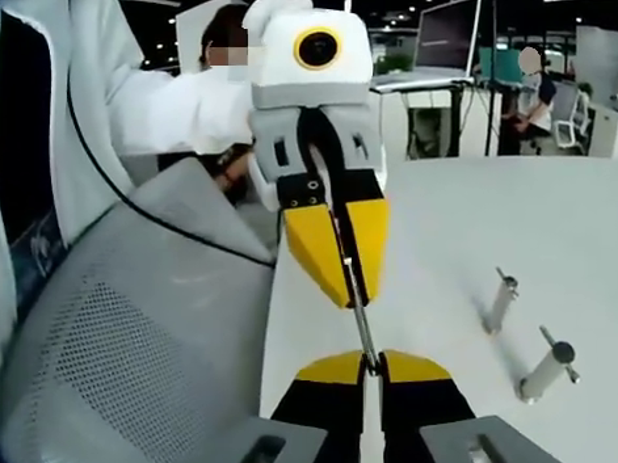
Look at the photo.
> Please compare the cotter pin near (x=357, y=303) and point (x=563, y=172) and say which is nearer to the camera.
cotter pin near (x=357, y=303)
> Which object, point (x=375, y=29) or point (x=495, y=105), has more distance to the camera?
point (x=375, y=29)
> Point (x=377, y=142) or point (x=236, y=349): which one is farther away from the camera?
point (x=236, y=349)
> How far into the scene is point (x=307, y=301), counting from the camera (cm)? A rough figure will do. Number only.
29
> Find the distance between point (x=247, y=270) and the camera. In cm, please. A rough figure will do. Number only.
32
